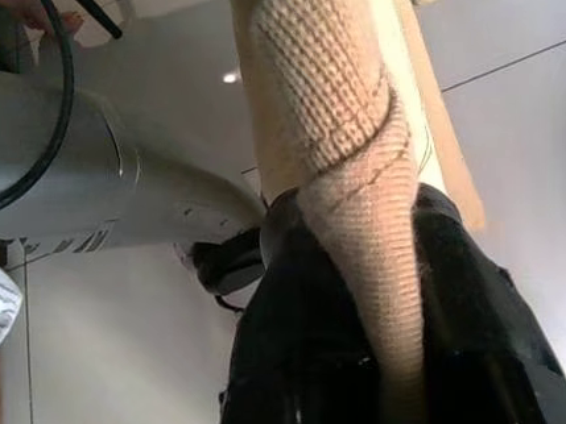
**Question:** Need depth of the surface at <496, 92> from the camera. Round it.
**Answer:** 31in

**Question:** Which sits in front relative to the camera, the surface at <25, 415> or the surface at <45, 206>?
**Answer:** the surface at <45, 206>

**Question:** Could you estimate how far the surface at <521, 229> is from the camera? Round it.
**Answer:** 27in

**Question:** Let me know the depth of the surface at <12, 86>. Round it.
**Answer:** 10in

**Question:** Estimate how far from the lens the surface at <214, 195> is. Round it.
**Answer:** 15in

